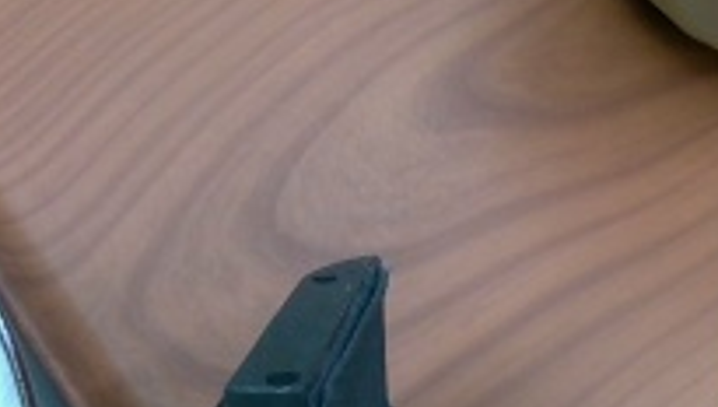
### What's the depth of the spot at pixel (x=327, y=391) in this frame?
The spot at pixel (x=327, y=391) sits about 0.075 metres away.

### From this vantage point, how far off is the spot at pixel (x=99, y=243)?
The camera is 0.160 metres from the spot at pixel (x=99, y=243).

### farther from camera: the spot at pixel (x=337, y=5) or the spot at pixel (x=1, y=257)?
I'd go with the spot at pixel (x=337, y=5).

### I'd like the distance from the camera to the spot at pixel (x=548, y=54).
That's 0.180 metres.

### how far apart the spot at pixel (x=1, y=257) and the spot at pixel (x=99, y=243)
Around 0.017 metres.

